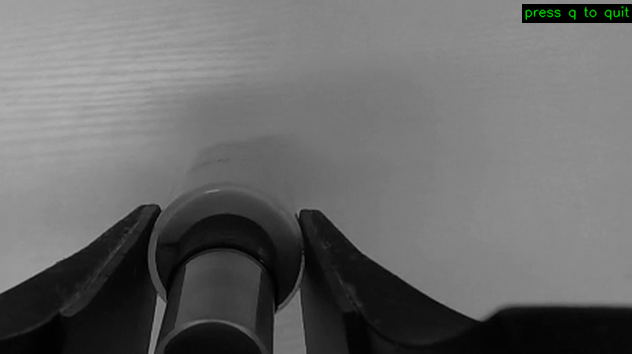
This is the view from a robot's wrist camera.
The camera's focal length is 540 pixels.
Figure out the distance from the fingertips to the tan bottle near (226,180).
about 3 centimetres
